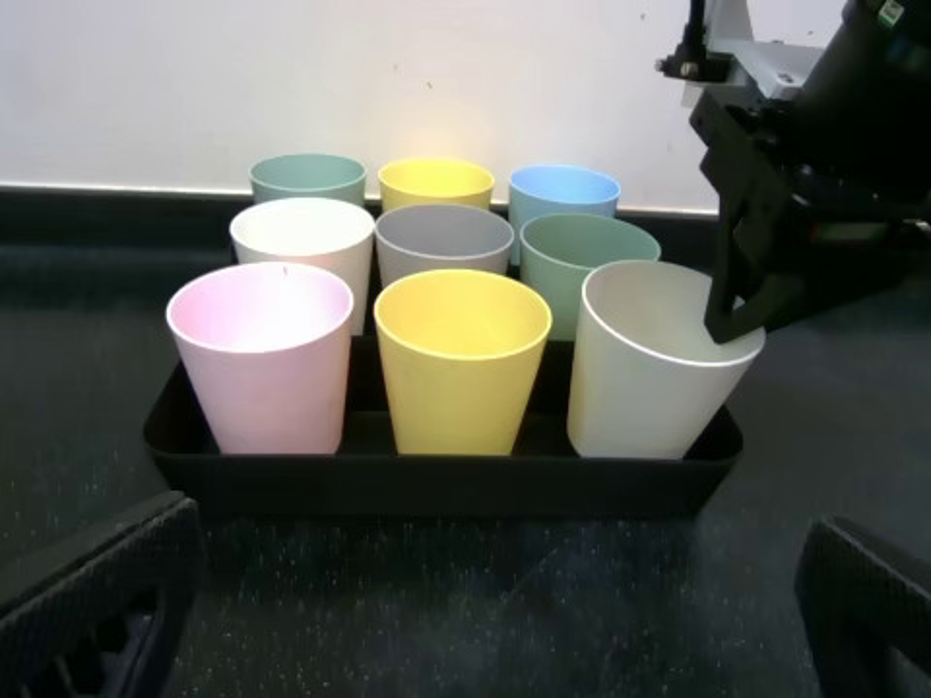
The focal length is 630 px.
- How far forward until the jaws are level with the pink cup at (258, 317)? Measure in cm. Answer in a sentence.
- Moving straight along its axis, the tool tip reaches the level of the pink cup at (258, 317) after 18.7 cm.
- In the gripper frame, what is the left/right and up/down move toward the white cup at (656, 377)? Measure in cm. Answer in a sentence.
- The alignment correction needed for the white cup at (656, 377) in the tool frame is 6.4 cm to the right and 4.4 cm down.
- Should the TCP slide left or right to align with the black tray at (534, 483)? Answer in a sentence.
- With the gripper as reference, the black tray at (534, 483) sits to the right.
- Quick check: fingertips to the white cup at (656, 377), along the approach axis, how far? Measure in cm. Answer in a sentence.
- Depth-wise, along the approach, the white cup at (656, 377) lies in front of the fingers by 14.8 cm.
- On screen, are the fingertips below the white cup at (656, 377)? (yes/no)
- Yes.
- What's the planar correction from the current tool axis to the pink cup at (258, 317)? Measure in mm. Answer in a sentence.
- The in-plane displacement from the gripper axis to the pink cup at (258, 317) amounts to 108 mm to the left and 41 mm down.
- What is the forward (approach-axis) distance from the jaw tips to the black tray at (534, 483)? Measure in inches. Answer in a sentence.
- Along where the gripper points, the separation between its tips and the black tray at (534, 483) is 5.9 in.
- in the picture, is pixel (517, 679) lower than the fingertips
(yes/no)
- Yes.
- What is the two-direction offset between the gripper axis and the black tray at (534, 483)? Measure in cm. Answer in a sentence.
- The sideways and vertical offset from the gripper's axis to the black tray at (534, 483) is 1.9 cm to the right and 9.9 cm down.
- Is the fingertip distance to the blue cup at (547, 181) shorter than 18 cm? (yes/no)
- no
